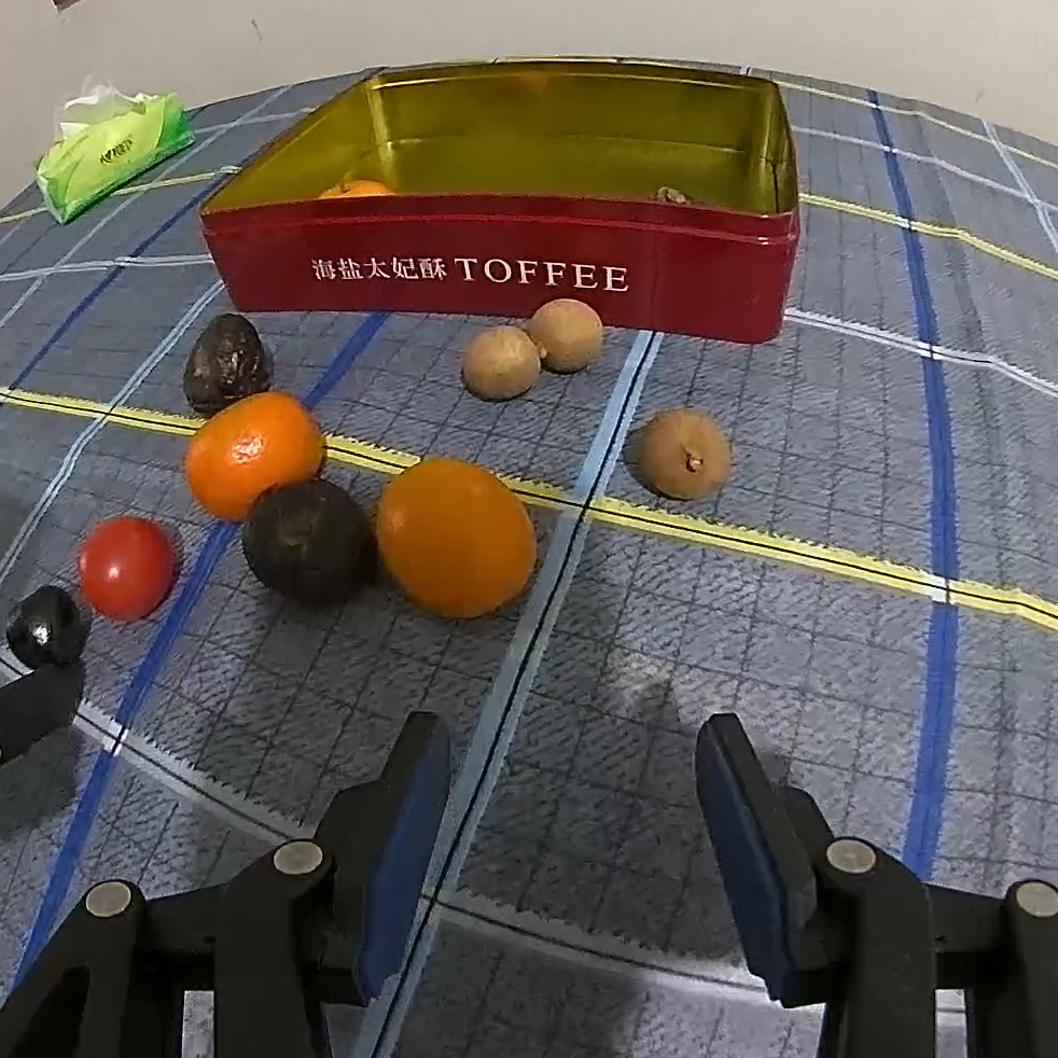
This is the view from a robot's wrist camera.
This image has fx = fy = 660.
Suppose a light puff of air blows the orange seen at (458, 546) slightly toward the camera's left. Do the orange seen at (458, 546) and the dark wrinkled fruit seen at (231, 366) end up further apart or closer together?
closer together
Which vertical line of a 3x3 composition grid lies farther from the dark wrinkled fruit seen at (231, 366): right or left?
right
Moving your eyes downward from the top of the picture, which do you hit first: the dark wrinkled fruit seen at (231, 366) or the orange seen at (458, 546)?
the dark wrinkled fruit
